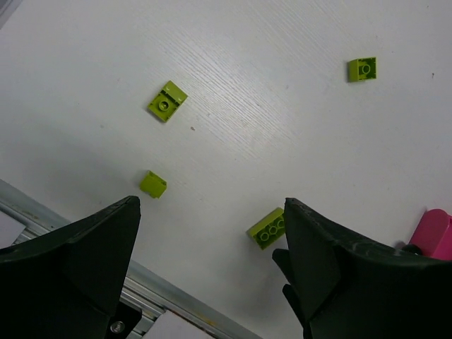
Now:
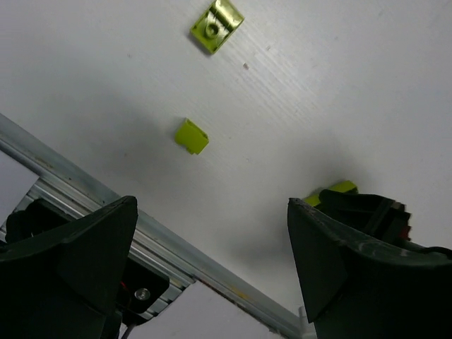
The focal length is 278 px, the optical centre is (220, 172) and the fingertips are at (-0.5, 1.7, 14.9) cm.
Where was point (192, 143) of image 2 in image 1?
[154, 189]
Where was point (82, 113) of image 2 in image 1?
[62, 170]
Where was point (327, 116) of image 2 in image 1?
[260, 161]
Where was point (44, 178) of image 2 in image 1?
[30, 228]
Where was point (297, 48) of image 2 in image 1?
[230, 113]
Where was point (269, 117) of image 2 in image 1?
[215, 165]
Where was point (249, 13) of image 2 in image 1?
[191, 91]
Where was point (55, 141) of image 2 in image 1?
[39, 195]
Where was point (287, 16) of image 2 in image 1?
[219, 92]
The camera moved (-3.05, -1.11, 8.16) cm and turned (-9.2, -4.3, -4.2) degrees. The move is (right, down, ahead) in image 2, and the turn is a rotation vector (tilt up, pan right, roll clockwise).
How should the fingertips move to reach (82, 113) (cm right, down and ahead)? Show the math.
Match in image 1: (62, 170)
Lens distortion: small
Corrected for the turn = (62, 170) rotated by (9.2, 4.3, 4.2) degrees = (88, 115)
Disparity in x = 88 - 82 = 6 px, too small to triangulate
Depth ~ 29.5 cm
Right of the camera ~ -14.8 cm
Down from the camera ~ -6.3 cm
From the fingertips = (right, down, depth) - fingertips = (-14.8, -6.3, 29.5) - (-0.5, 1.7, 14.9) = (-14.3, -8.0, 14.6) cm
If I closed now, would that point be between the fingertips? no
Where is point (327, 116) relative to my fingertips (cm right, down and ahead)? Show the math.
Match in image 1: (260, 161)
Lens distortion: small
Corrected for the turn = (260, 161) rotated by (9.2, 4.3, 4.2) degrees = (285, 119)
Disparity in x = 285 - 327 = -42 px
Pixels from centre = 285 - 220 = 65 px
Depth = (focal length * move right - pixels from centre * move ahead) / disparity = (278 * (-3.05) - 65 * 8.16) / (-42) = (-847.9 - 530.4) / (-42) = -1378.3 / (-42) = 32.8 cm
Right of the camera = (x - centre x) * depth / focal length = (327 - 220) * 32.8 / 278 = 12.6 cm
Down from the camera = (y - centre y) * depth / focal length = (116 - 172) * 32.8 / 278 = -6.6 cm
From the fingertips = (right, down, depth) - fingertips = (12.6, -6.6, 32.8) - (-0.5, 1.7, 14.9) = (13.1, -8.3, 17.9) cm
If I closed now, would that point be between the fingertips? no
